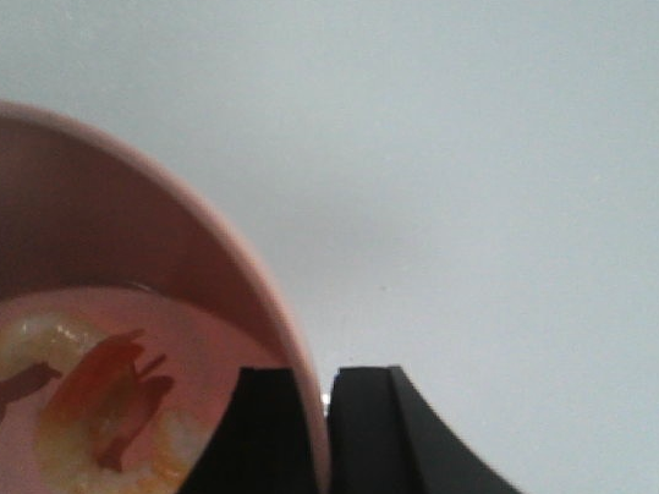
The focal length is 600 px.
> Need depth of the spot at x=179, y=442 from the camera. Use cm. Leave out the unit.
16.5
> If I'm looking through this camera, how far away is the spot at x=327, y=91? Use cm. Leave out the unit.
20.7
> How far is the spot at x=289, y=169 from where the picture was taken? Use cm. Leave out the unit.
20.4
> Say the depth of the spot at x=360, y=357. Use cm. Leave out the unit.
21.1
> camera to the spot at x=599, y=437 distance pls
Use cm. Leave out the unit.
22.7
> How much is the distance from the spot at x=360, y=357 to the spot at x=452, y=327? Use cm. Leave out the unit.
3.5
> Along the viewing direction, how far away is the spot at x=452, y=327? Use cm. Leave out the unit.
21.7
